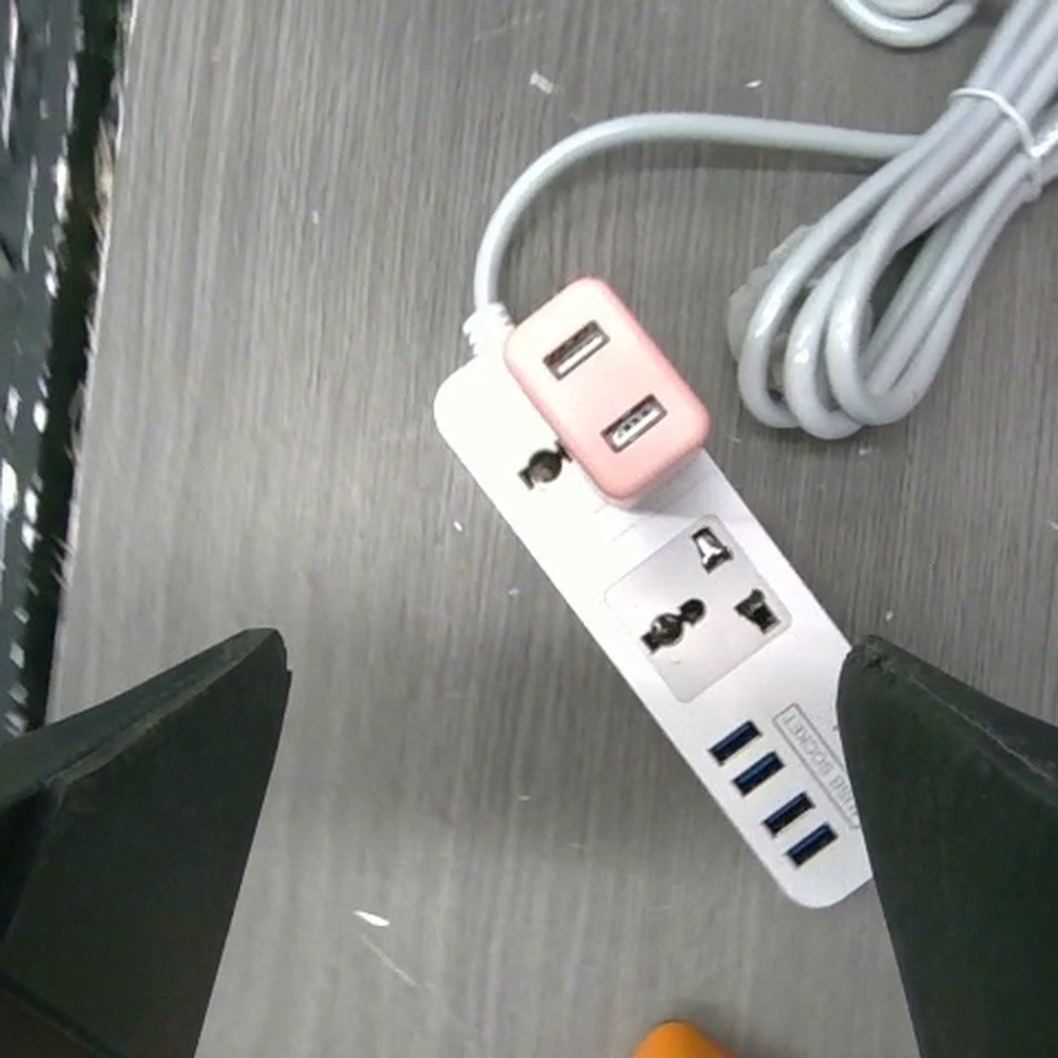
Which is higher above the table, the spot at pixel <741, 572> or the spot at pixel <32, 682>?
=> the spot at pixel <741, 572>
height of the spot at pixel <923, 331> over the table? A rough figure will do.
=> 3 centimetres
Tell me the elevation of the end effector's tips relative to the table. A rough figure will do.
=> 11 centimetres
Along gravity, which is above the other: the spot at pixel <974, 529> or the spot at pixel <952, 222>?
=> the spot at pixel <952, 222>
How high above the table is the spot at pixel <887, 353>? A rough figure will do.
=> 3 centimetres
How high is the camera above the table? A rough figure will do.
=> 26 centimetres
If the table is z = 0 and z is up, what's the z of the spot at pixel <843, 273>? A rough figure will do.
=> 5 centimetres
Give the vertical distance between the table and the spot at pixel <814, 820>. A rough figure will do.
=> 3 centimetres
